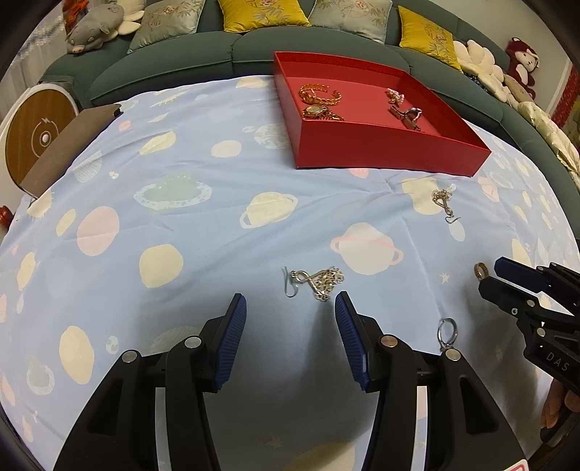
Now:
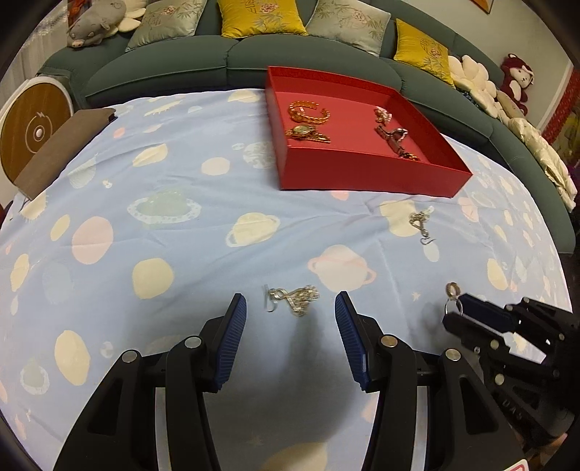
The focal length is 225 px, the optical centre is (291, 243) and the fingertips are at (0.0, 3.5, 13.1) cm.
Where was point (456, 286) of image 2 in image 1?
[484, 266]
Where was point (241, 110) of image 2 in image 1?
[250, 95]
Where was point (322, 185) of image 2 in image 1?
[339, 162]
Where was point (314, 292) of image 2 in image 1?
[338, 274]
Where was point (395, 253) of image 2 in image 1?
[421, 232]
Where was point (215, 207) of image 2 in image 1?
[227, 188]
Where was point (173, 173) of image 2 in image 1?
[181, 158]
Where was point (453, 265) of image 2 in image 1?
[479, 245]
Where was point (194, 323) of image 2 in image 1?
[206, 311]
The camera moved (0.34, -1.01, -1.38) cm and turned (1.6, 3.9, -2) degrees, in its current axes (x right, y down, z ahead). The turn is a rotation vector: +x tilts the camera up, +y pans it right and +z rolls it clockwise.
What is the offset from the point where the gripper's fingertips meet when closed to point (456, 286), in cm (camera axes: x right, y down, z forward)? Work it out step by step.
In image 1: (484, 266)
Lens distortion: too large to triangulate
Depth: about 17.7 cm
Right of the camera: about 16.5 cm
Down from the camera: about 4.3 cm
From the fingertips = (right, down, depth) - fingertips = (16.5, 4.3, 17.7) - (0.0, 3.5, 13.1) = (16.5, 0.8, 4.6) cm
Between the fingers? no
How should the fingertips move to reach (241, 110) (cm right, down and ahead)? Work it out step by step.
In image 1: (250, 95)
Lens distortion: too large to triangulate
Depth: about 26.8 cm
Right of the camera: about -6.8 cm
Down from the camera: about -18.4 cm
From the fingertips = (right, down, depth) - fingertips = (-6.8, -18.4, 26.8) - (0.0, 3.5, 13.1) = (-6.8, -21.9, 13.7) cm
Between the fingers? no
